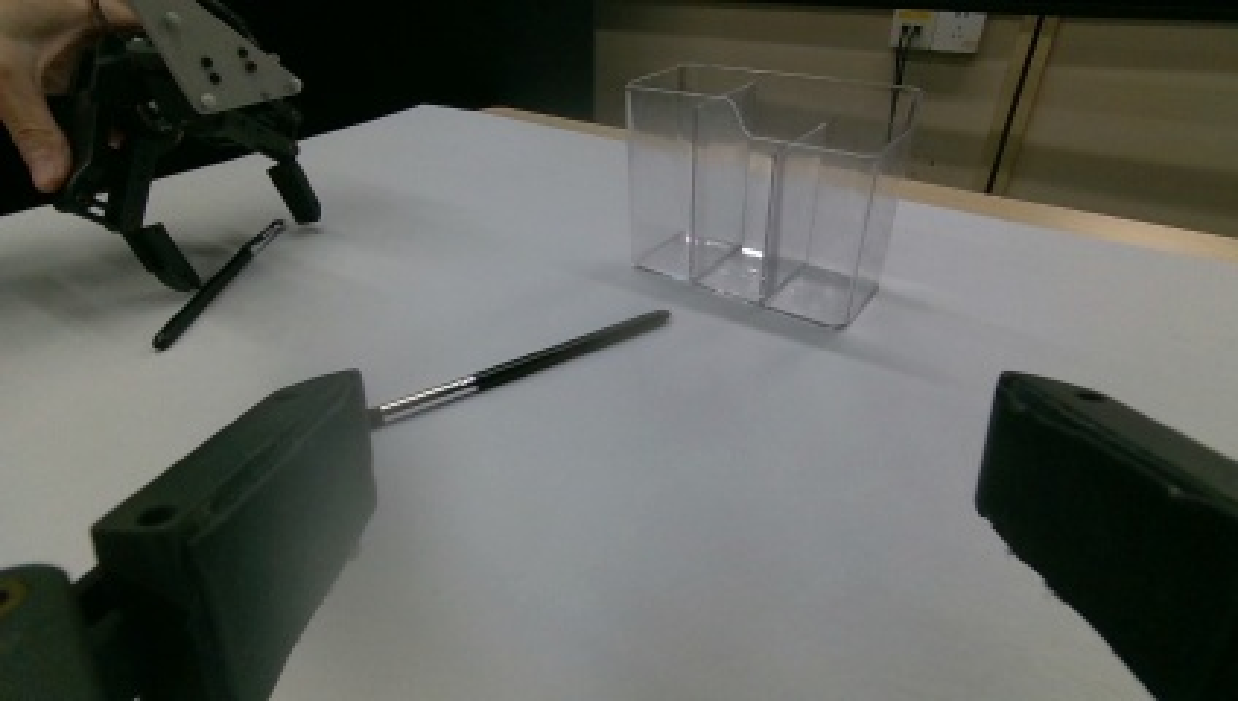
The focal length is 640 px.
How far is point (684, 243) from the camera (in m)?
0.334
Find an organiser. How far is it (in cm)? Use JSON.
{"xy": [766, 188], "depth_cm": 29.0}
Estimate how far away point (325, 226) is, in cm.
43.2
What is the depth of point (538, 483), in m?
0.230
